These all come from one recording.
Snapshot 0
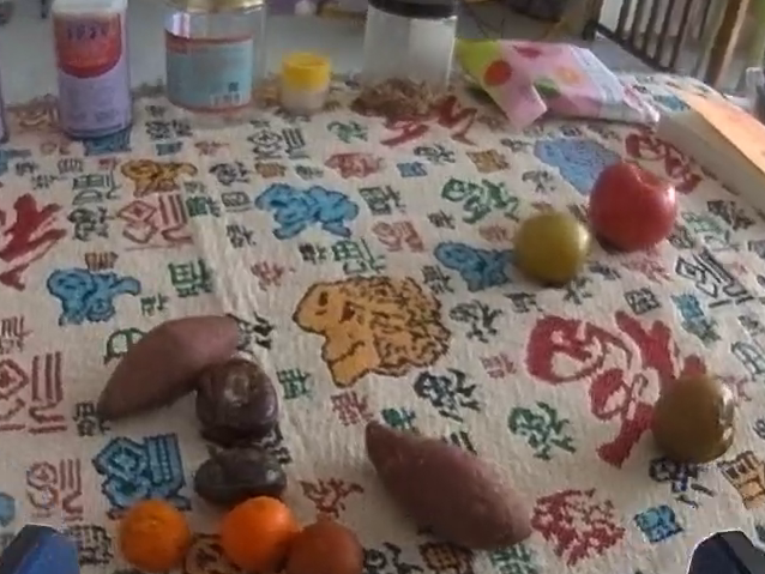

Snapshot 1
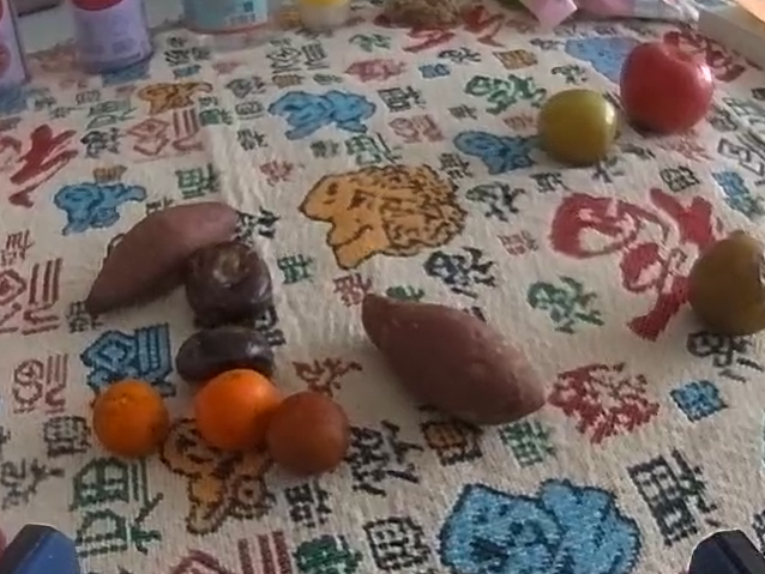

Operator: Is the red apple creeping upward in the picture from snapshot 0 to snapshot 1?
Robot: yes
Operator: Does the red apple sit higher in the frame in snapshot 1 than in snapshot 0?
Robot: yes
